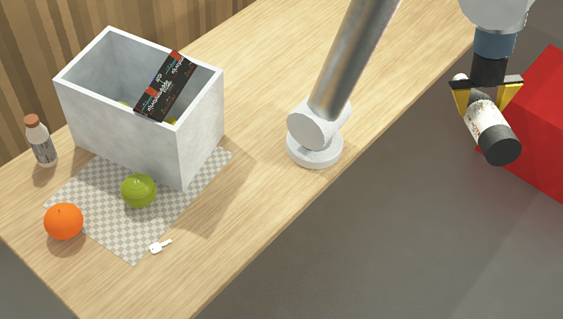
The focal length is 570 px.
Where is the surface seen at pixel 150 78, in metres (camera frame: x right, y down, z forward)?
(-0.316, -0.194, 1.371)

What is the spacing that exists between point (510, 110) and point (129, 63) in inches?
53.94

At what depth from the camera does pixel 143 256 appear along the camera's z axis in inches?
47.59

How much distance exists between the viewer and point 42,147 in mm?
1272

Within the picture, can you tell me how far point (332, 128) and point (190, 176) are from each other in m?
0.34

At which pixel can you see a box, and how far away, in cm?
(165, 87), 116.3 cm

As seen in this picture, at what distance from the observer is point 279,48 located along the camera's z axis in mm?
1630

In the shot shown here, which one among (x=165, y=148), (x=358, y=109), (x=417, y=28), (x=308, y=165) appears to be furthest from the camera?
(x=417, y=28)

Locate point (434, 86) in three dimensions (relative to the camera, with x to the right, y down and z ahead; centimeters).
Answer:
(66.6, -31.7, 247.8)

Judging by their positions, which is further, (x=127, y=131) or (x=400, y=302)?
(x=400, y=302)

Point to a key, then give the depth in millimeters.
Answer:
(158,246), 1220 millimeters

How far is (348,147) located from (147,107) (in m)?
0.53

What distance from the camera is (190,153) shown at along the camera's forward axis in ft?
4.13

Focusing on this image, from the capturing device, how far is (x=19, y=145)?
1697mm

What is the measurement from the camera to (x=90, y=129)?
128.1 cm

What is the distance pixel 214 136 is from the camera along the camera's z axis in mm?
1365

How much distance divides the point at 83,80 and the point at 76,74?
34 millimetres

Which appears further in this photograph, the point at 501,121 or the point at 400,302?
the point at 400,302

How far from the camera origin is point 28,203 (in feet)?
4.16

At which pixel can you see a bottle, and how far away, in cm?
(40, 141), 125.8 cm
